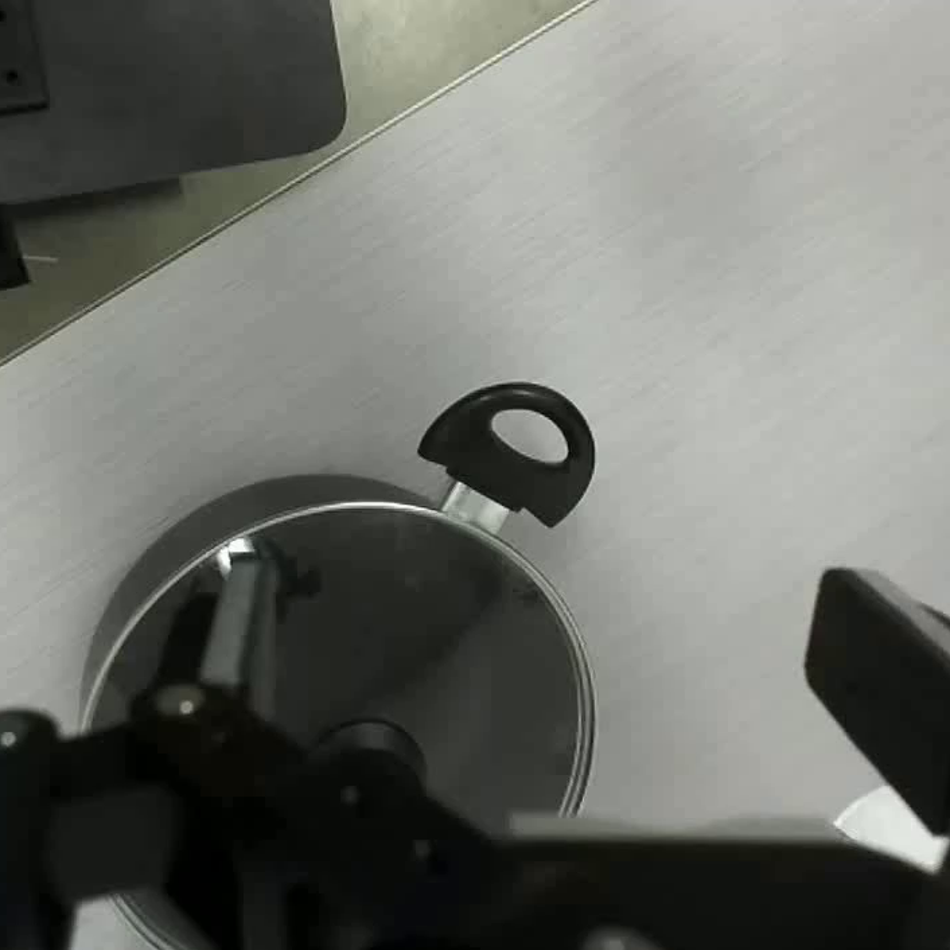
> How wide is the black handle from the gripper's point of view? Roughly is fine.
About 0.07 meters
> If I drew a straight line from the black handle at pixel (x=499, y=481) to the lid at pixel (x=479, y=647), how long would it be? Roughly is fine.
About 0.08 meters
> How far is the black handle from where the picture was taken? Roughly is fine.
About 0.44 meters
